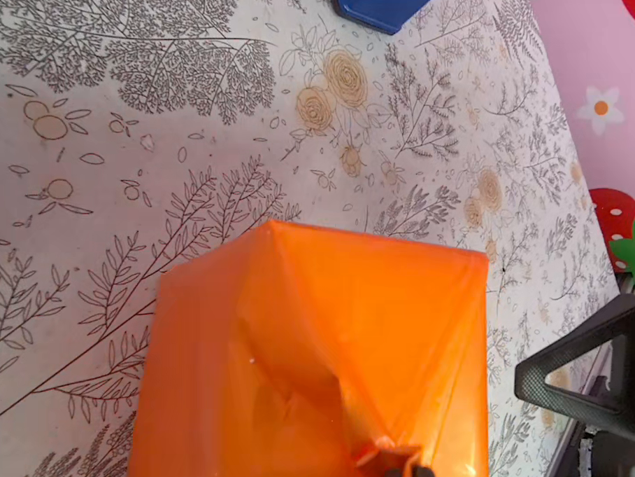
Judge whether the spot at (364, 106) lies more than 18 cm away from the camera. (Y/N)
Y.

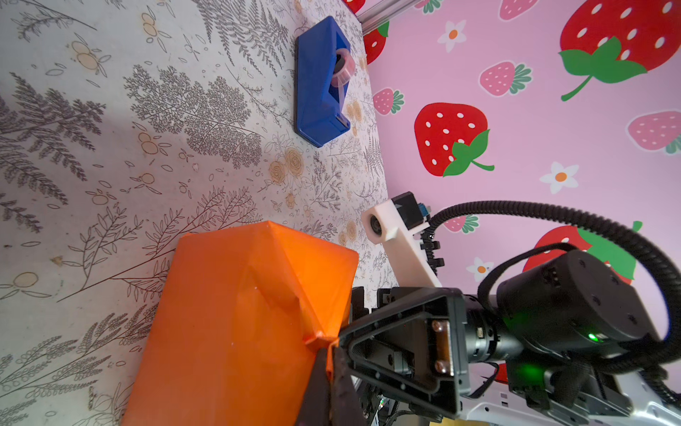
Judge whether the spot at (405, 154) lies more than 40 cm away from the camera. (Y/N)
Y.

